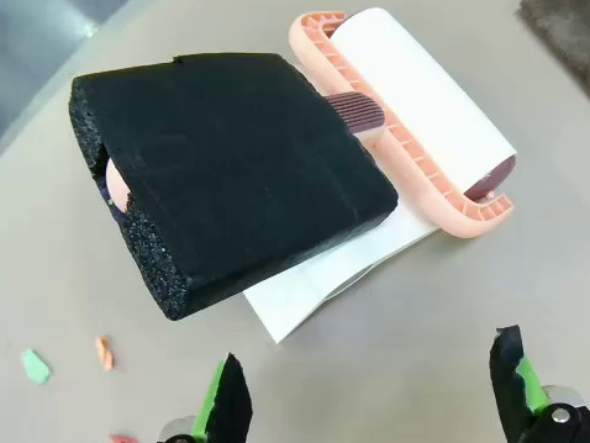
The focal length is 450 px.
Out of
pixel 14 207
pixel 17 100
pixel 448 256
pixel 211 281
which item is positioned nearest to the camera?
pixel 211 281

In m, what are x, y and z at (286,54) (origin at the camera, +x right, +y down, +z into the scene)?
(-0.006, -0.104, 0.269)

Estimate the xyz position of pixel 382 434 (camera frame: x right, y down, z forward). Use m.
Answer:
(0.046, 0.117, 0.223)

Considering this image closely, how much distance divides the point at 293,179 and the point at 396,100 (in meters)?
0.088

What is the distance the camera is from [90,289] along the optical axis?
0.918 ft

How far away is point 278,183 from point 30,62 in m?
1.741

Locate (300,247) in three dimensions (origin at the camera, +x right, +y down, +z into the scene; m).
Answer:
(0.001, 0.007, 0.119)

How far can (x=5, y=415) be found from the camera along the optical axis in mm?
289

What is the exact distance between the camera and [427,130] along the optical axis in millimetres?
185

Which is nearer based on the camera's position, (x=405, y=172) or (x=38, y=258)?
(x=405, y=172)

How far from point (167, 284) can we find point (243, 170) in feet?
0.123

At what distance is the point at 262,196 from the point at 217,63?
2.05 inches

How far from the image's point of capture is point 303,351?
24.0cm

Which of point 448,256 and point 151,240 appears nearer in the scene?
point 151,240

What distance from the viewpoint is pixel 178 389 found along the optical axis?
0.255m

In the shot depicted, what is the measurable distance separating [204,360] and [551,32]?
0.288m

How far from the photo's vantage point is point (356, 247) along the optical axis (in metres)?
0.157

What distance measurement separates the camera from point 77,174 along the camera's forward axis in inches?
11.65

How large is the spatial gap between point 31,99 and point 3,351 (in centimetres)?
141.3

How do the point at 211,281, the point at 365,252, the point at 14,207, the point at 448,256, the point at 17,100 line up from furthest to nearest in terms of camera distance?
the point at 17,100, the point at 14,207, the point at 448,256, the point at 365,252, the point at 211,281

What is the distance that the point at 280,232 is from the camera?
116mm

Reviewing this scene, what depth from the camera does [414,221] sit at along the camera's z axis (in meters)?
0.175

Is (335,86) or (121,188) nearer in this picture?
(121,188)
